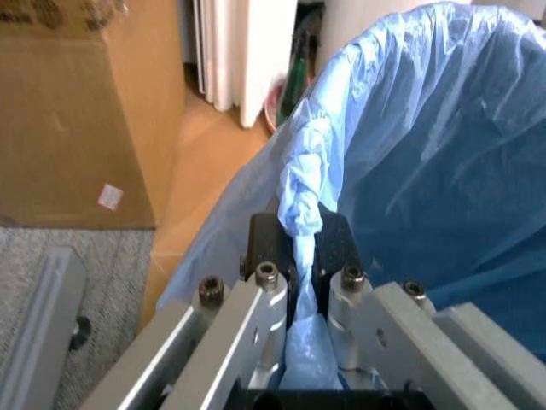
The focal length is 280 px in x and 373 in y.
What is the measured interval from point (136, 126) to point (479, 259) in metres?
0.435

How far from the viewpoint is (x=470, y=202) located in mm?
205

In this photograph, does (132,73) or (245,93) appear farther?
(245,93)

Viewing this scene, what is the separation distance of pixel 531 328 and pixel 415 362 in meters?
0.202

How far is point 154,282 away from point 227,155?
27.6cm

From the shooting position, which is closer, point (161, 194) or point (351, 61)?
point (351, 61)

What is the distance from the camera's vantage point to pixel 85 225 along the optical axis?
521 mm

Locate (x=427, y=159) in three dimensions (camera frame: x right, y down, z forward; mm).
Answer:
(113, -26, 196)

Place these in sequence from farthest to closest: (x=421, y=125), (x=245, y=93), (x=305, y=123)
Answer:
(x=245, y=93)
(x=421, y=125)
(x=305, y=123)

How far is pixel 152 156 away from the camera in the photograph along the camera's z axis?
19.15 inches

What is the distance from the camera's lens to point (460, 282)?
0.230m

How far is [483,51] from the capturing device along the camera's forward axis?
0.501 feet

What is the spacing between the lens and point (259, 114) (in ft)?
2.453

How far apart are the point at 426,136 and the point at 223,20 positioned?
1.785 feet

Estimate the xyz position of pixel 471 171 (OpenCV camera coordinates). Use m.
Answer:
(0.143, -0.020, 0.195)

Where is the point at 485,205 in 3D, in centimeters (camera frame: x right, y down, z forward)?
(15.8, -0.2, 20.1)

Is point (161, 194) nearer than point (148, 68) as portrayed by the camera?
No

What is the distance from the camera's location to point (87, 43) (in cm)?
32.3

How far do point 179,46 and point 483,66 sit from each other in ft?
2.021

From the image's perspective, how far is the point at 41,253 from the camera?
50.5cm

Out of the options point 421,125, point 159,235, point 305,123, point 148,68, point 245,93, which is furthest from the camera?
point 245,93

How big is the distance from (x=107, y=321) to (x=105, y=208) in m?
0.148

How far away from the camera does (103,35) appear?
1.055ft
